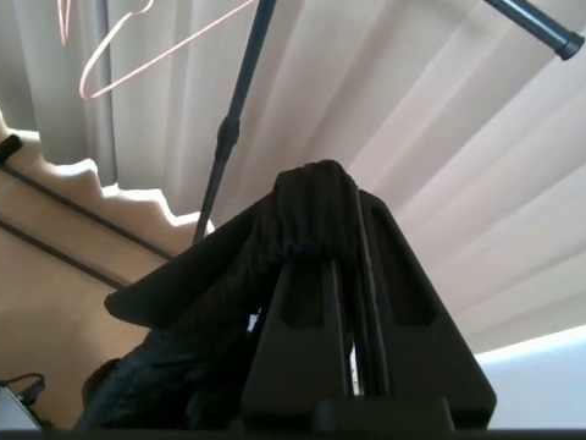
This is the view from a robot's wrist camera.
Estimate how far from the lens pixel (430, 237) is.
Estimated at 1016 mm.
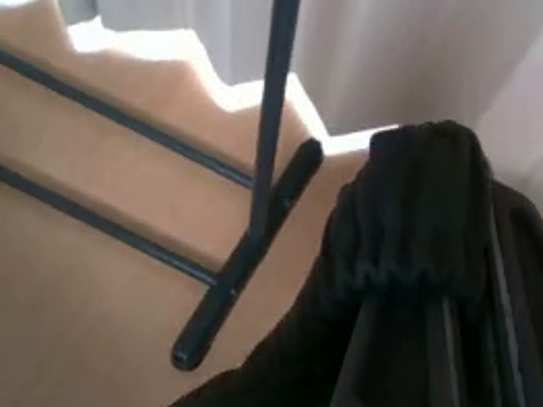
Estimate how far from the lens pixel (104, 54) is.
Estimated at 1181 mm.
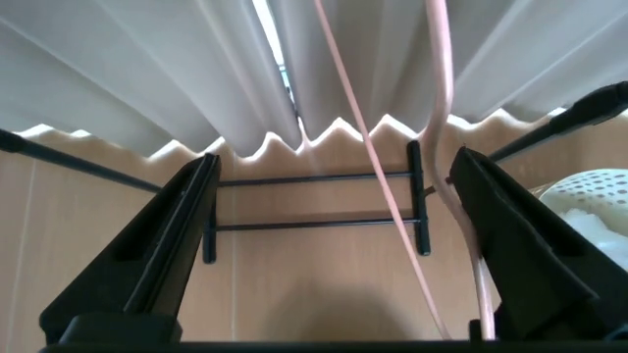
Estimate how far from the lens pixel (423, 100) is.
Estimated at 941 mm.
